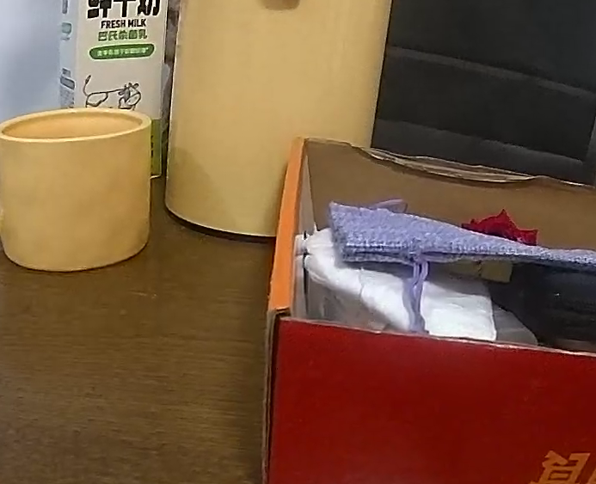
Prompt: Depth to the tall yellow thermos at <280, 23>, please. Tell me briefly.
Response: Somewhere near 36.5 cm.

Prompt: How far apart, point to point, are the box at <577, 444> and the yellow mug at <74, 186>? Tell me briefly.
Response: Looks like 27.6 cm.

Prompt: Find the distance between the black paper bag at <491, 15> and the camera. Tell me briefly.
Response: Roughly 49.0 cm from the viewpoint.

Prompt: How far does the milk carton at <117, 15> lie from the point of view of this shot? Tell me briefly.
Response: 45.9 cm.

